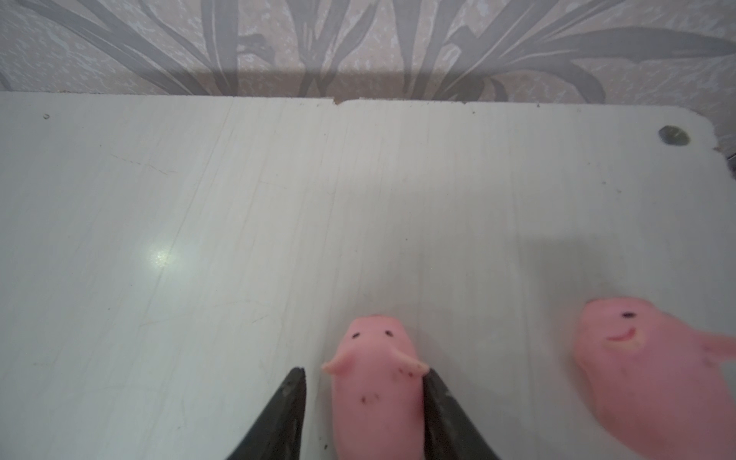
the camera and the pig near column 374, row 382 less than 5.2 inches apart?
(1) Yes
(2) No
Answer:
(1) Yes
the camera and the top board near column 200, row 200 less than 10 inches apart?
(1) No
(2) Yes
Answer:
(2) Yes
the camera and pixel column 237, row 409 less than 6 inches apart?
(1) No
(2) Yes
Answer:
(2) Yes
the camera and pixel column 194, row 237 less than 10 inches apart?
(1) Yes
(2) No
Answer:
(1) Yes
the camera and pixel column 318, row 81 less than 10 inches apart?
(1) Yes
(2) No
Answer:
(2) No
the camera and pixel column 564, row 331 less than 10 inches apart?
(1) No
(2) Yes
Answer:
(2) Yes
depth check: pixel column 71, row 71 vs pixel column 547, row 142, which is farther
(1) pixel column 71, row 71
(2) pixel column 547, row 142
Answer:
(1) pixel column 71, row 71
